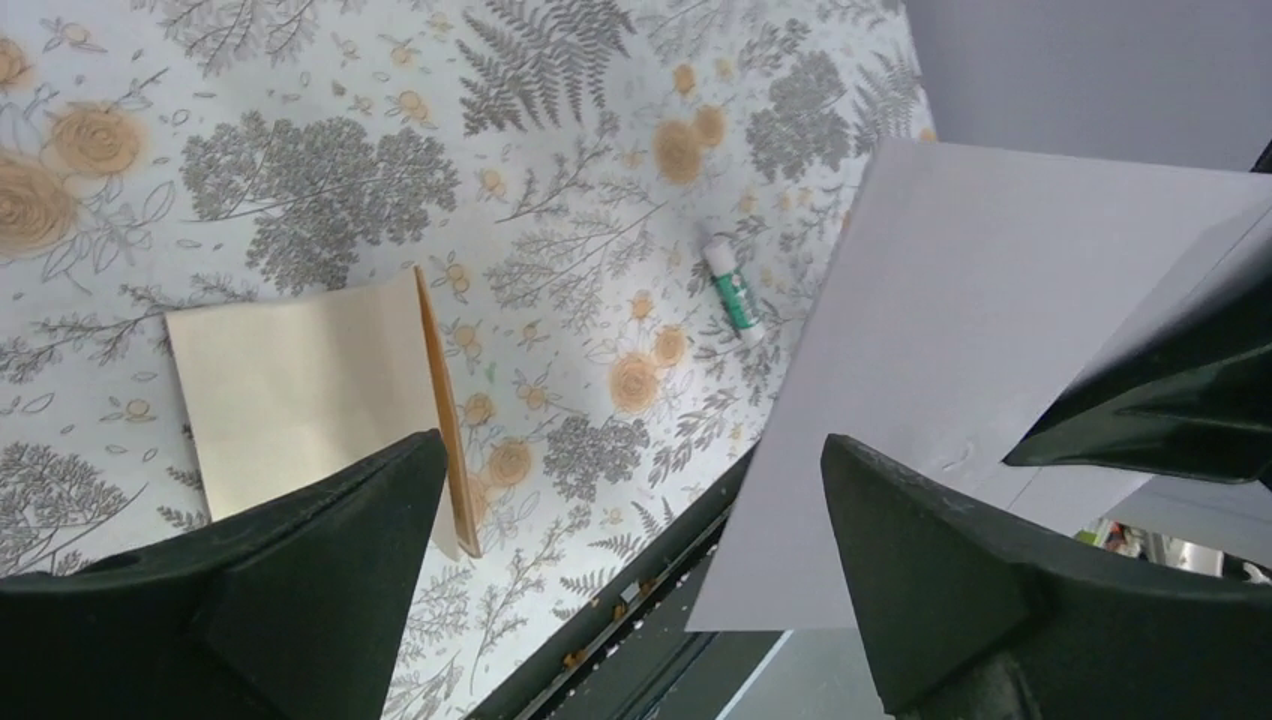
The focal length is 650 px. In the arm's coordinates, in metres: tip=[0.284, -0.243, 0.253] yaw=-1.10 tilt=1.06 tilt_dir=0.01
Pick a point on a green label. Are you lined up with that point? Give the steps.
Green label: at (740, 306)
Going straight down, the gripper lands at: (350, 412)
Error right in the image ≈ 0.276 m
Error up in the image ≈ 0.074 m
Image right, in the arm's axes = (cos(yaw), sin(yaw)) = (cos(-1.10), sin(-1.10)) = (0.454, -0.891)
Image up, in the arm's axes = (-sin(yaw), cos(yaw)) = (0.891, 0.454)
Move = error right × image right + error up × image up = 0.276 × (0.454, -0.891) + 0.074 × (0.891, 0.454) = (0.191, -0.212) m
Target = tip + move = (0.284, -0.243) + (0.191, -0.212) = (0.475, -0.455) m
Length of the move = √(0.191² + (-0.212)²) = 0.285 m
Lined up (within 0.02 m)? 0.285 ≥ 0.02, so no
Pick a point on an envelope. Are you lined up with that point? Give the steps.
Envelope: at (1008, 251)
Going straight down, the gripper lands at: (350, 412)
Error right in the image ≈ 0.073 m
Error up in the image ≈ 0.046 m
Image right, in the arm's axes = (cos(yaw), sin(yaw)) = (cos(-1.10), sin(-1.10)) = (0.454, -0.891)
Image up, in the arm's axes = (-sin(yaw), cos(yaw)) = (0.891, 0.454)
Move = error right × image right + error up × image up = 0.073 × (0.454, -0.891) + 0.046 × (0.891, 0.454) = (0.074, -0.044) m
Target = tip + move = (0.284, -0.243) + (0.074, -0.044) = (0.358, -0.287) m
Length of the move = √(0.074² + (-0.044)²) = 0.086 m
Lined up (within 0.02 m)? 0.086 ≥ 0.02, so no
